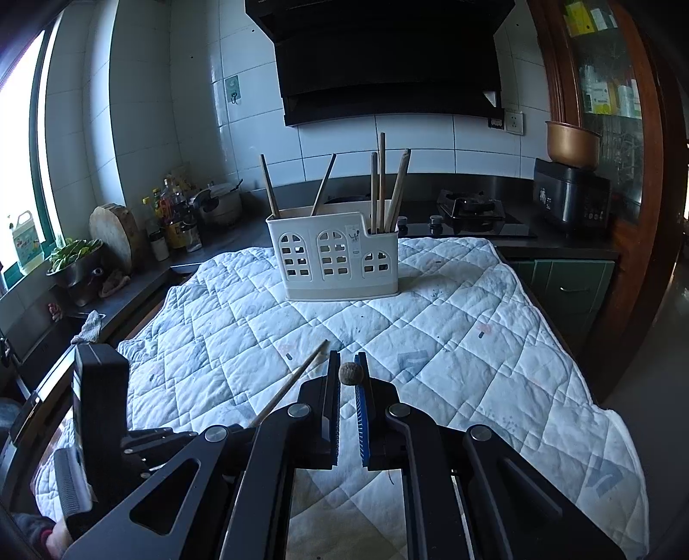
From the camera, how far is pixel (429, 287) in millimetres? I'd estimate 430 millimeters.
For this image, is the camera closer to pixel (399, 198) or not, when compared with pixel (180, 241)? yes
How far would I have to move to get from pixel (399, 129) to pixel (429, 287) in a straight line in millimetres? Roughly 831 millimeters in a straight line.
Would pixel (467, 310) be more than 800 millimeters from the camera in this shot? no
